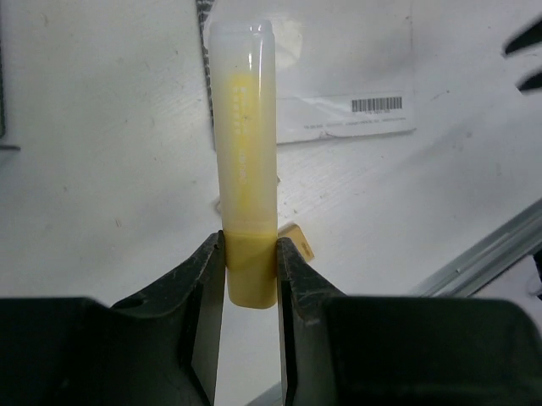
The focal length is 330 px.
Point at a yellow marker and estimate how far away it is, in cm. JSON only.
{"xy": [241, 50], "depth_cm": 11.2}
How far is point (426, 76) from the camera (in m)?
0.301
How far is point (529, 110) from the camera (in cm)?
33.4
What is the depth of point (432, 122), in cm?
30.9
